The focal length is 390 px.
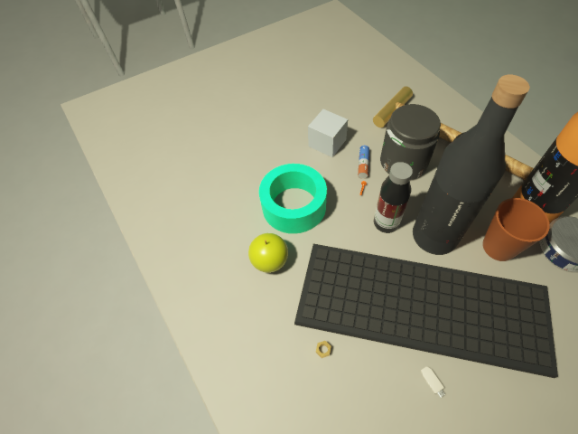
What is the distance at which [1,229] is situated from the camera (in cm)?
153.3

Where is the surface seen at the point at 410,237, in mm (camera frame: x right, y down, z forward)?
(201, 33, 622)

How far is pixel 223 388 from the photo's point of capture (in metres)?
0.522

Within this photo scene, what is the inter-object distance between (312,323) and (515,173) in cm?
45.0

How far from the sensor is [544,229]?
1.728 feet

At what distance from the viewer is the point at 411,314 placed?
0.541 m

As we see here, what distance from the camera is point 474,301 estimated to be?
0.541 m

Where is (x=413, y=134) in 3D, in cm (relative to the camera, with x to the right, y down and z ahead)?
(19.8, -13.1, 60.0)

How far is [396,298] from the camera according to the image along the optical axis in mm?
551

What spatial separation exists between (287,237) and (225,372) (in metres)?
0.223

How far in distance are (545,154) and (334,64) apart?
493 mm

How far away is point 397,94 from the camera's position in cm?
76.9

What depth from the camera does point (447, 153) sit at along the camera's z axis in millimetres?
464

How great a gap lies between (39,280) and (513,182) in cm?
149.0

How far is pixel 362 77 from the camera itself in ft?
2.756

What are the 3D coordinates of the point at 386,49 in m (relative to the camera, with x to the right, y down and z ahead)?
(0.229, -0.392, 0.889)

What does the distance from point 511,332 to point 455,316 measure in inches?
3.07

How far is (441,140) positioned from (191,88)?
532mm
